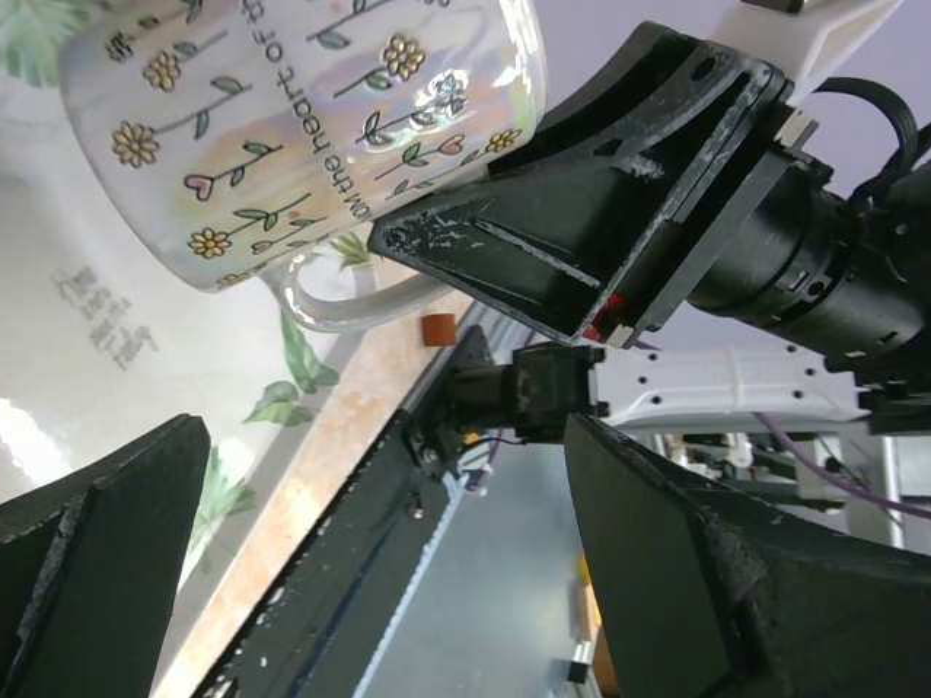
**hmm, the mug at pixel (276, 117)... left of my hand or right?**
left

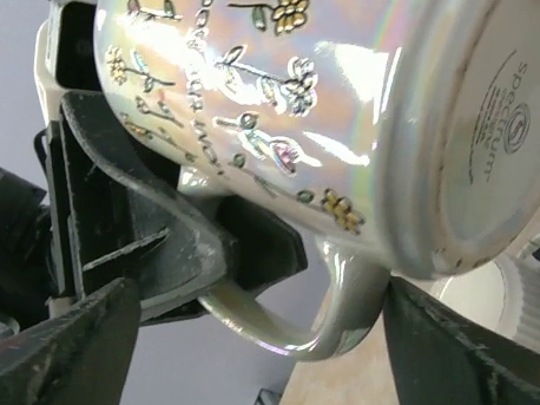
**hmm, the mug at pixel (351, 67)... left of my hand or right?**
right

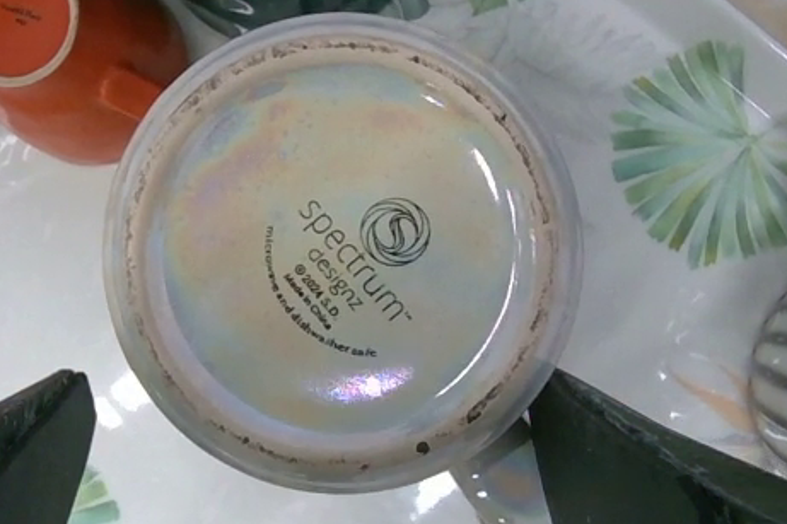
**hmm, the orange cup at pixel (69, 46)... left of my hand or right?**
left

